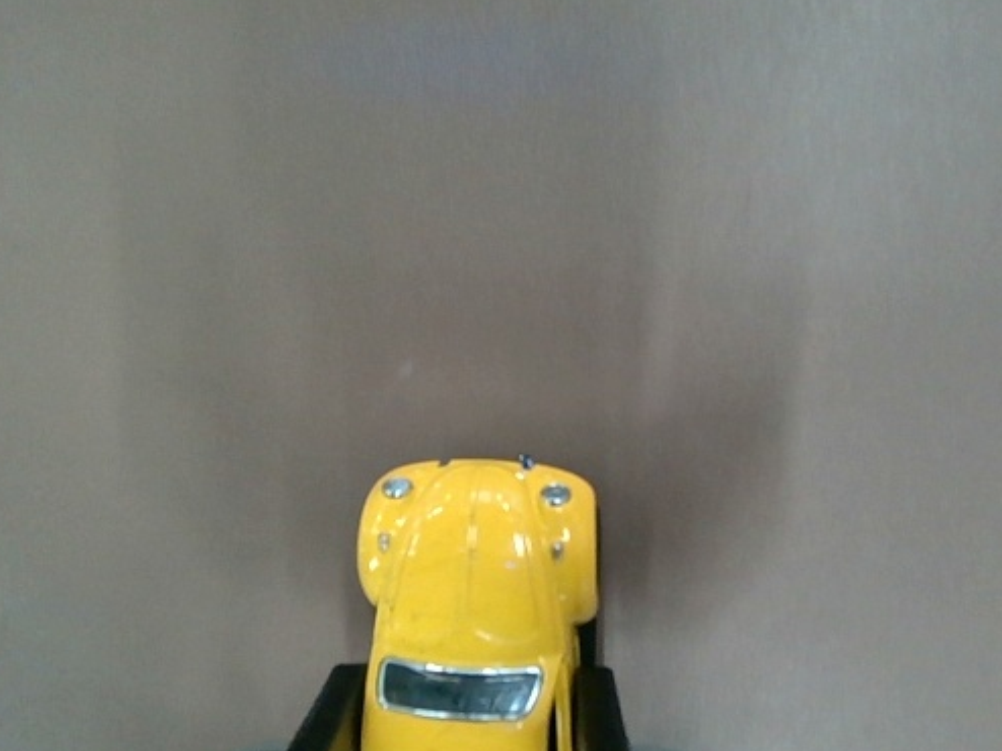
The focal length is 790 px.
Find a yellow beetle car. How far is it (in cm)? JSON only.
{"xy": [473, 685], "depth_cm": 13.2}
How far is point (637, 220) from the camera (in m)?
0.15
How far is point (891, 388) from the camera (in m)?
0.15
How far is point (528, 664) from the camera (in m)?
0.13
